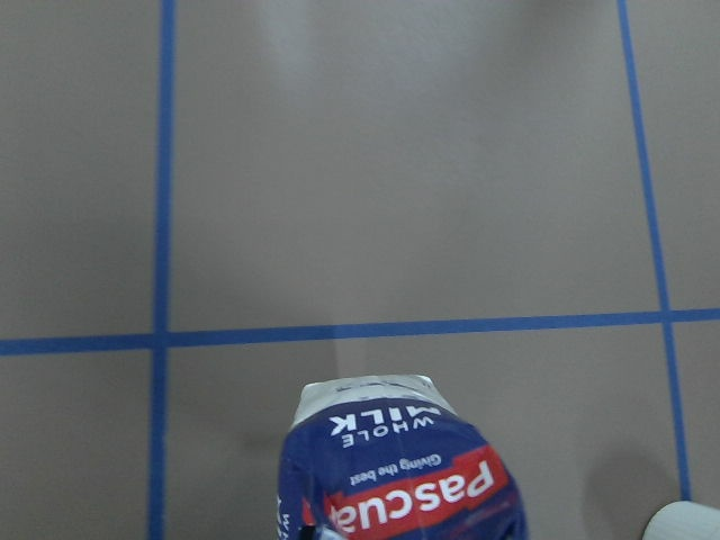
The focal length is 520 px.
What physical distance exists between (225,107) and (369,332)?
7.56 inches

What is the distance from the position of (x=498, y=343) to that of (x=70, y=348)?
0.298 m

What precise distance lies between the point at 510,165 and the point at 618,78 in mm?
144

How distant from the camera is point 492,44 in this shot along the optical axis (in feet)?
1.437

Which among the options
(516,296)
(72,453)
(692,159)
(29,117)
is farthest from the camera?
(692,159)

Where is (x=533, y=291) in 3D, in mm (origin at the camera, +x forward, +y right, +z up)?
(414, 137, -15)

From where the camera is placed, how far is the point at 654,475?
1.370 feet

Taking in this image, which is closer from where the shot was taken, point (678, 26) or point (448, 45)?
point (448, 45)

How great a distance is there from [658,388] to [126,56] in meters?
0.481

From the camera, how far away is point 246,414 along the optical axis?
350 millimetres

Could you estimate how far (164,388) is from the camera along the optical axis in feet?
1.115

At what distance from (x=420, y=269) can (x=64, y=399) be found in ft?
0.829

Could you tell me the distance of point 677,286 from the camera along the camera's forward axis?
0.448 meters

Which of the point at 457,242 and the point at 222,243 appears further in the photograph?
the point at 457,242

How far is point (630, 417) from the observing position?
16.52 inches

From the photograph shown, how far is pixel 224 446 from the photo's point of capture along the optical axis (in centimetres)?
34.4

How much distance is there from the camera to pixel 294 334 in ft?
1.196

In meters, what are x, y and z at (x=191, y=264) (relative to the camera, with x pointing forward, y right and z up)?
(0.355, -0.114, 0.006)

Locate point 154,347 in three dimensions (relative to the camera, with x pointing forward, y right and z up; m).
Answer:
(0.342, -0.134, -0.048)

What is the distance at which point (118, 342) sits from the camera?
0.337m

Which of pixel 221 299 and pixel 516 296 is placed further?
pixel 516 296

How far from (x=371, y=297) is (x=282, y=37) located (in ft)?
0.678

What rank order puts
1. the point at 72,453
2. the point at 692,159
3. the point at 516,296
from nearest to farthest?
the point at 72,453, the point at 516,296, the point at 692,159
